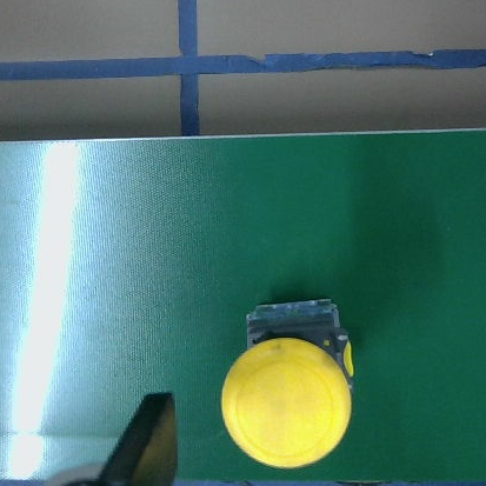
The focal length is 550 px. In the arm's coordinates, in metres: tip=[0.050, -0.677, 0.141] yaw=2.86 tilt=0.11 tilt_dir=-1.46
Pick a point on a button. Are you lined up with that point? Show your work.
Button: pixel (286, 401)
Going straight down, the gripper lands at: (337, 388)
Offset right in the image ≈ -0.016 m
Offset up in the image ≈ -0.003 m
Image right, in the arm's axes = (cos(yaw), sin(yaw)) = (cos(2.86), sin(2.86)) = (-0.961, 0.278)
Image up, in the arm's axes = (-sin(yaw), cos(yaw)) = (-0.278, -0.961)
Move = offset right · image right + offset up · image up = -0.016 · (-0.961, 0.278) + (-0.003) · (-0.278, -0.961) = (0.016, -0.002) m
Goal = tip + move = (0.050, -0.677) + (0.016, -0.002) = (0.066, -0.679) m
Length of the move = √(0.016² + (-0.002)²) = 0.016 m
Lined up (within 0.02 m)? 0.016 < 0.02, so yes
